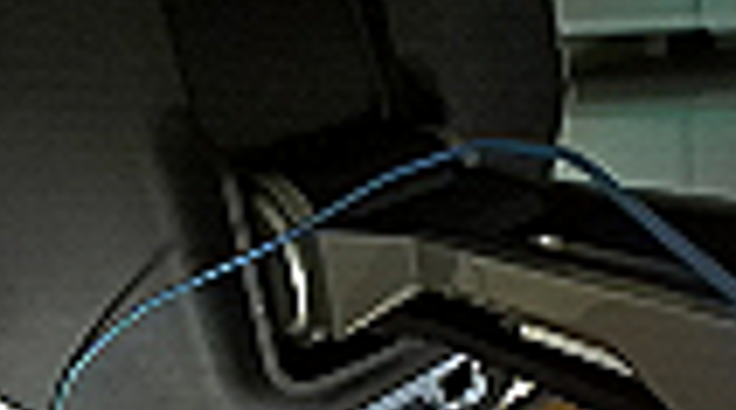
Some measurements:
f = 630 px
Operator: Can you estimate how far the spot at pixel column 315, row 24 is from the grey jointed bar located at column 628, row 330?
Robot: 15.7 inches
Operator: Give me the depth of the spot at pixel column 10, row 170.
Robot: 15.9 inches
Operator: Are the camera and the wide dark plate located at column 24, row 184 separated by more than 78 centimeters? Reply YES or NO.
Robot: NO
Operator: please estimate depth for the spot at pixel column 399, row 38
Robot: 22.2 inches
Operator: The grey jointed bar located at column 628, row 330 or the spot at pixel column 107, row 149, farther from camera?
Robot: the spot at pixel column 107, row 149
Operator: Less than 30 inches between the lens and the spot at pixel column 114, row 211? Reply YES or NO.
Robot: YES
